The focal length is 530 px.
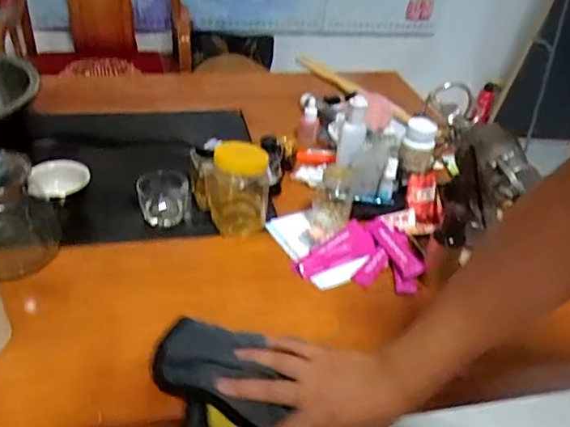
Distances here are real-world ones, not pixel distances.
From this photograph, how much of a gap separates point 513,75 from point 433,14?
18.42 inches

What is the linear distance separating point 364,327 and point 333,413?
13.8cm

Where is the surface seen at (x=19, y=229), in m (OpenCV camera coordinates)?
(-0.321, 0.019, 0.629)

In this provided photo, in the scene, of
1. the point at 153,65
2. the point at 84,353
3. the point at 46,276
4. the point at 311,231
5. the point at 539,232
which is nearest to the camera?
the point at 539,232

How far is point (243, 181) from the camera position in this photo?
0.666m

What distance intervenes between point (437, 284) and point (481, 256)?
19.4 cm

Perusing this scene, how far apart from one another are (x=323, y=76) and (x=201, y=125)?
32.0 cm

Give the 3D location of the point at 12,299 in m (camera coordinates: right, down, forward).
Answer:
(-0.296, 0.094, 0.565)

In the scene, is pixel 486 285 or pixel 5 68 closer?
pixel 486 285

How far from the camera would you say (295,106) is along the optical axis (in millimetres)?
1044

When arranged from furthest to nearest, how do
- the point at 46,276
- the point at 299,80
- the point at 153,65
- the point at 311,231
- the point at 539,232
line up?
1. the point at 153,65
2. the point at 299,80
3. the point at 311,231
4. the point at 46,276
5. the point at 539,232

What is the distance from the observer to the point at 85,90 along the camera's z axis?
3.268 ft

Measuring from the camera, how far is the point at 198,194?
0.748 metres

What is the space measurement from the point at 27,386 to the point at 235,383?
0.666 feet

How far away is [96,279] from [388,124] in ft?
1.865

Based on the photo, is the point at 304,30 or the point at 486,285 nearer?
the point at 486,285

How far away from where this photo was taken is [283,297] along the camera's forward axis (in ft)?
2.097

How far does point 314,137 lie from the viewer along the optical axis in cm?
91.1

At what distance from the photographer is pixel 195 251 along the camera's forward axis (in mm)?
678

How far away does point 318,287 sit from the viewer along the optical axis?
65.0cm

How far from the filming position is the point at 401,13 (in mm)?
2098

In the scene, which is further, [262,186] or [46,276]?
[262,186]

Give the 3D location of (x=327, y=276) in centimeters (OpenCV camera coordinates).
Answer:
(5.3, 8.0, 66.3)
